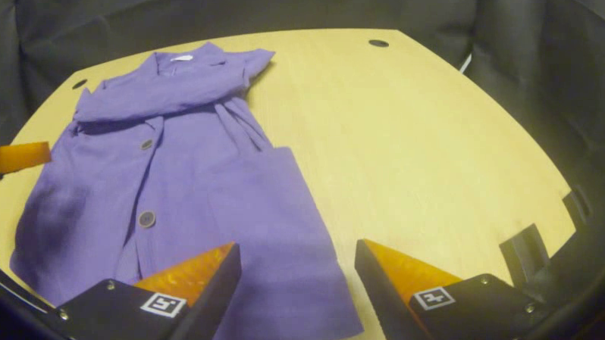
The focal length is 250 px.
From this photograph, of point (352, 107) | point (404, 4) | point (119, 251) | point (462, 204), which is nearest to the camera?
point (119, 251)

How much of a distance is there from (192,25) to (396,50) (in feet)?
1.826

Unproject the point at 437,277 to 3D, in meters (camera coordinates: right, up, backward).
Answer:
(0.065, -0.062, -0.094)

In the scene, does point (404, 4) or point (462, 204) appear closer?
point (462, 204)

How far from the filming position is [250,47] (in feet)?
1.648

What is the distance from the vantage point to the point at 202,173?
0.822ft

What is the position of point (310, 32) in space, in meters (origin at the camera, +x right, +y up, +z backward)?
(0.026, 0.419, -0.560)

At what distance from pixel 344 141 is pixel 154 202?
0.775 feet

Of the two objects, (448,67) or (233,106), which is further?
(448,67)

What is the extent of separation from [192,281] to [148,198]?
0.174 m

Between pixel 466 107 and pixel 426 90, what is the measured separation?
8.2 centimetres

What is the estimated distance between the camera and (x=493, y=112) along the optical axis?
12.72 inches

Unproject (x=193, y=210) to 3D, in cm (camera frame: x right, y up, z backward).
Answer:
(-10.6, -4.9, -22.0)

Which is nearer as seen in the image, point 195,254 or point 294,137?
point 195,254

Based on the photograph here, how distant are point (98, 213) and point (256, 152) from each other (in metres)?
0.216

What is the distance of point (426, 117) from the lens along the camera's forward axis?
319mm

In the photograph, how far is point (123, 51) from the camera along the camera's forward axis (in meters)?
0.520

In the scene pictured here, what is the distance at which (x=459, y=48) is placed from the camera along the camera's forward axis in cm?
56.8

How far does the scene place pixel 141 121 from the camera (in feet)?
0.999

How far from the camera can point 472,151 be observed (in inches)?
10.75

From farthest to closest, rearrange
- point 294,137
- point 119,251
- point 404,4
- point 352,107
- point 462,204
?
point 404,4
point 352,107
point 294,137
point 462,204
point 119,251

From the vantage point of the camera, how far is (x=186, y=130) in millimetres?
296

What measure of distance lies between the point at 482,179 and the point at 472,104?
187mm
